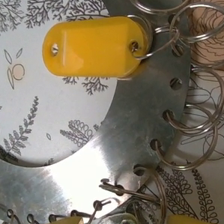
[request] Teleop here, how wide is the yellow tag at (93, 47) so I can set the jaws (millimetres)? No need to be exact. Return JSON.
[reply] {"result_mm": 24}
